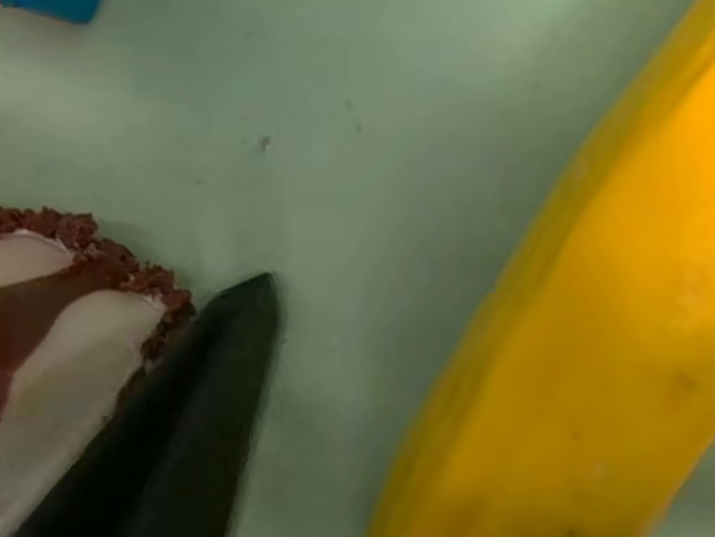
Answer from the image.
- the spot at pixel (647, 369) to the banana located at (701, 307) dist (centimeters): 0.9
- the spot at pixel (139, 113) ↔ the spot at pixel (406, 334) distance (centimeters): 4.8
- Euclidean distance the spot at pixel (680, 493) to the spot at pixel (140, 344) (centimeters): 8.0
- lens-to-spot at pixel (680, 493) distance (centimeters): 11.7
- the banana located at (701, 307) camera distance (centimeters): 8.2
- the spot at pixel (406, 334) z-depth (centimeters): 12.2
